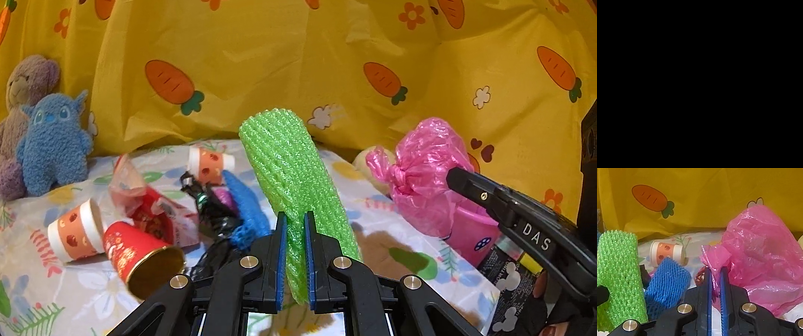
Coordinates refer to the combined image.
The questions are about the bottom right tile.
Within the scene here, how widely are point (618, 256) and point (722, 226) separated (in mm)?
403

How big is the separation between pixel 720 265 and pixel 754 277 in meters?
0.034

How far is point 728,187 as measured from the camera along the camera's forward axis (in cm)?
43.8

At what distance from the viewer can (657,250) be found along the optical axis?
45.2 centimetres

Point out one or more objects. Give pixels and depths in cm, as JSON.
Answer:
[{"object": "knotted pink plastic bag", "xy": [762, 255], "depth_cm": 13.4}]

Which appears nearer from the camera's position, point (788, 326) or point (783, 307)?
point (788, 326)

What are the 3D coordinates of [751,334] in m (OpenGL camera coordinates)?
(0.022, -0.037, -0.071)

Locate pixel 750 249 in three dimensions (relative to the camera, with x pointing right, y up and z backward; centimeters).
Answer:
(3.9, 0.2, -13.5)

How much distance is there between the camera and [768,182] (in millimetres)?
445

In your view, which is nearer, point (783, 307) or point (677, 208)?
point (783, 307)

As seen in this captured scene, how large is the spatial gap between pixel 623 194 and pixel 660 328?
57.3cm

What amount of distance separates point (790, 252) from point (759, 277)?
3.4 cm

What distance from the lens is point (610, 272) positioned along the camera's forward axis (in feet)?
0.601

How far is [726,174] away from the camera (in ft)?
1.368

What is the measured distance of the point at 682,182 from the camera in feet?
1.639

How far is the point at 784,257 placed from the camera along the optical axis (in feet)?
0.439

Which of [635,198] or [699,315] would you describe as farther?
[635,198]

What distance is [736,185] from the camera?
430 millimetres
